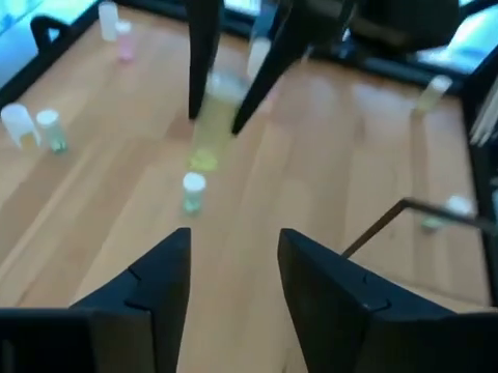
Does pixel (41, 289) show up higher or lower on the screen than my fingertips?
Lower.
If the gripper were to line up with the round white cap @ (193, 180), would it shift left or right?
Left.
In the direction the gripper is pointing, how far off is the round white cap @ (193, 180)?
28.1 cm.
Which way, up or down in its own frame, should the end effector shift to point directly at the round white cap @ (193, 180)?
Down.
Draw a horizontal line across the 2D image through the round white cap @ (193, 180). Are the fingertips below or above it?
Below.
